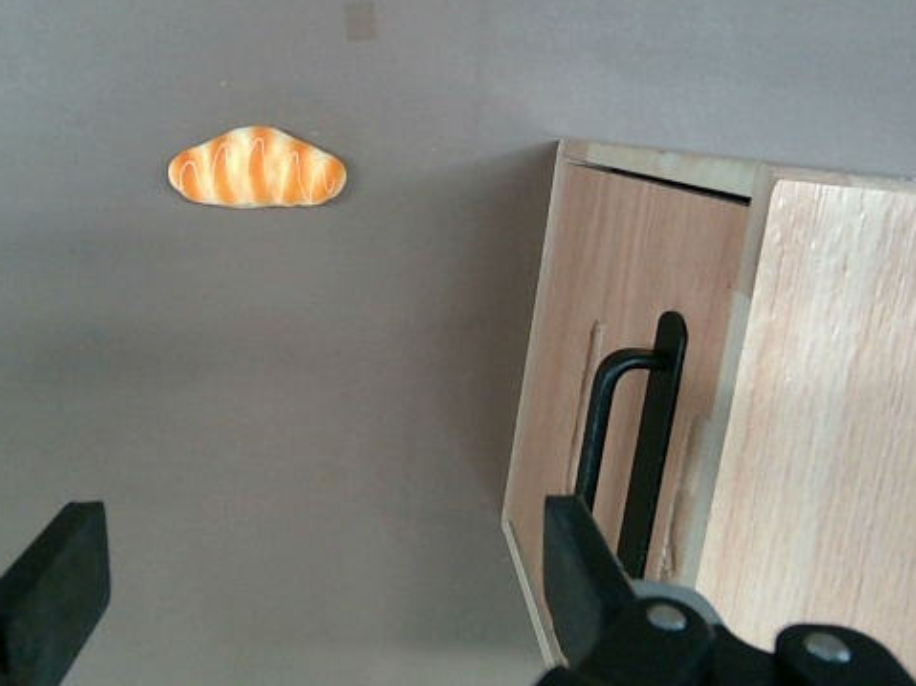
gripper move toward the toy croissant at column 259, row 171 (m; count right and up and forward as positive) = [-0.08, +0.04, +0.41]
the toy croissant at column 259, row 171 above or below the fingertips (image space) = above
